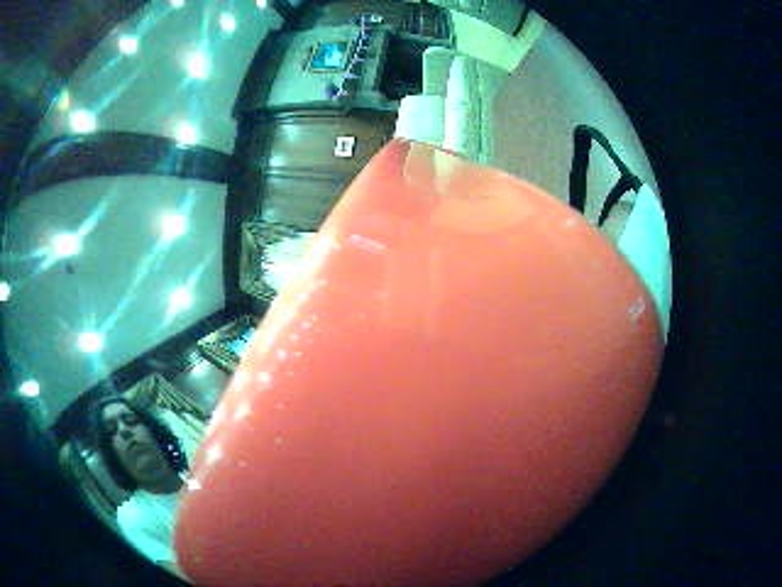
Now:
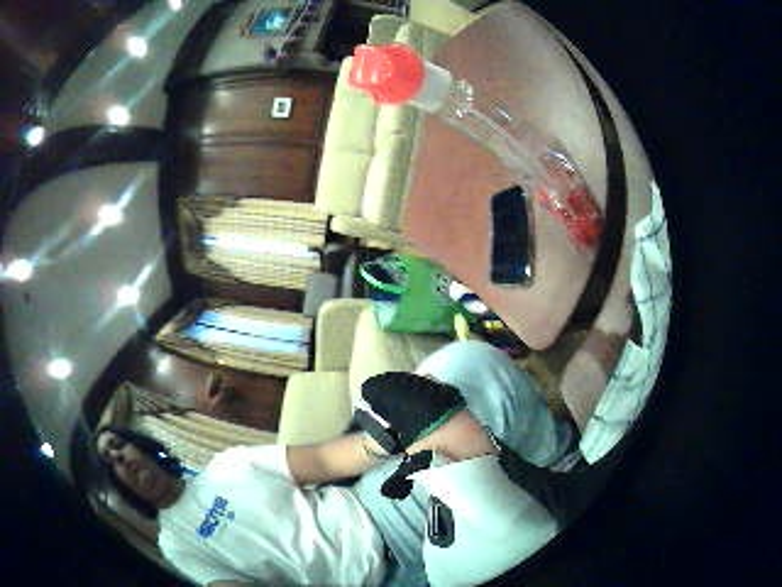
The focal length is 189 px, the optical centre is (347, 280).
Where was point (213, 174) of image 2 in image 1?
[277, 204]
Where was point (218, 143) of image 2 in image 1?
[284, 175]
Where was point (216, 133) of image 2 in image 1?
[282, 166]
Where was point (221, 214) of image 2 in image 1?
[281, 242]
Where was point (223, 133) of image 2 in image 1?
[289, 166]
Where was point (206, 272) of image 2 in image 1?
[259, 294]
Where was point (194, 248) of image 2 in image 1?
[251, 269]
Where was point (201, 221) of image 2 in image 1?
[262, 246]
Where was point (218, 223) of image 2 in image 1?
[277, 251]
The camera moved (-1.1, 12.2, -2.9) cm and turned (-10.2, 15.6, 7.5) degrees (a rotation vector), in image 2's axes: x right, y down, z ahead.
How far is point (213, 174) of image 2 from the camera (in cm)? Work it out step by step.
Match in image 1: (277, 204)
Lens distortion: too large to triangulate
Depth ≈ 265.9 cm
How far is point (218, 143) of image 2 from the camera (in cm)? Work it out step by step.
Match in image 1: (284, 175)
Lens distortion: too large to triangulate
Depth ≈ 242.6 cm
